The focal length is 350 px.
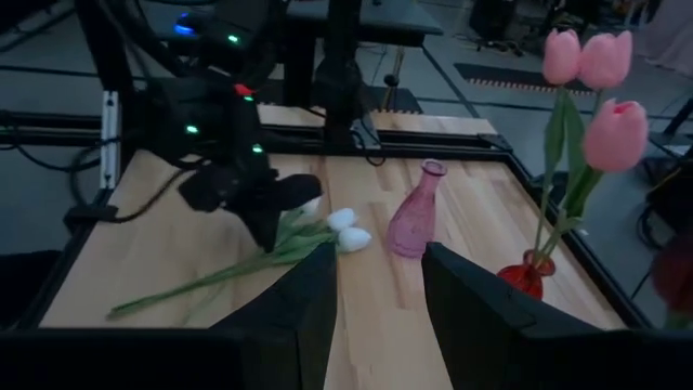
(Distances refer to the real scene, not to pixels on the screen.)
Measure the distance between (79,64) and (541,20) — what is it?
4.810m

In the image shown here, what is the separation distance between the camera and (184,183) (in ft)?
1.192

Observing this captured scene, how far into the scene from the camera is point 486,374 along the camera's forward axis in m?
0.067

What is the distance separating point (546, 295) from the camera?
1.615ft

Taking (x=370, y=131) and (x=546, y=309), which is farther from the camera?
(x=370, y=131)

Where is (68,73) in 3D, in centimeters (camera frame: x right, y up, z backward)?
(-197.7, 86.5, -243.7)

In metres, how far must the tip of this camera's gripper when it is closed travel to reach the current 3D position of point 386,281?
0.377

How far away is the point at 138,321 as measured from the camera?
0.385 metres

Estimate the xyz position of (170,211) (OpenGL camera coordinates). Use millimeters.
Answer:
(-263, -22, -511)

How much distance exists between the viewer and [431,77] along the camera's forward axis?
3231 mm

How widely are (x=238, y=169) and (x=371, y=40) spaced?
717mm

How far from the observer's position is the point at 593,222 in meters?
1.980

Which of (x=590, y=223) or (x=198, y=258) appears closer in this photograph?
(x=198, y=258)

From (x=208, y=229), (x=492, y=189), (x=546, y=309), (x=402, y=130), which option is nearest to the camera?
(x=546, y=309)

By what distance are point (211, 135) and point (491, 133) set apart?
2.111ft

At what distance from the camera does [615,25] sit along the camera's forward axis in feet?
13.228

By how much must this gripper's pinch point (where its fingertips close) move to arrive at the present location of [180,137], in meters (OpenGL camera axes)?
(-0.170, 0.074, -0.219)

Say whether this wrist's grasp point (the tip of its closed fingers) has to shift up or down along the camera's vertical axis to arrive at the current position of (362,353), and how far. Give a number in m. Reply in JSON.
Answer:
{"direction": "down", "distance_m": 0.158}

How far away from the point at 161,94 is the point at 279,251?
247 millimetres

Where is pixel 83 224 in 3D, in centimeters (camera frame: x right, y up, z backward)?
(-36.2, -3.9, -47.2)

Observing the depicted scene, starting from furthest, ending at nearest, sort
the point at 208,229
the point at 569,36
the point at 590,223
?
the point at 590,223 > the point at 208,229 > the point at 569,36

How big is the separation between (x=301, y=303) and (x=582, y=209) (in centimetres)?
29.5

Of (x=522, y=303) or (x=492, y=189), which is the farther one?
(x=492, y=189)

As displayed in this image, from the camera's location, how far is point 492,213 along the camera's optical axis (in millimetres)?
609

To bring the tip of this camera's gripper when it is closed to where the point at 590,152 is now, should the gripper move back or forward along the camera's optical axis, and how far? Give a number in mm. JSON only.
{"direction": "forward", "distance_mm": 126}

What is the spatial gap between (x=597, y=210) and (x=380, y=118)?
191.1cm

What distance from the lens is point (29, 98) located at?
215.2 centimetres
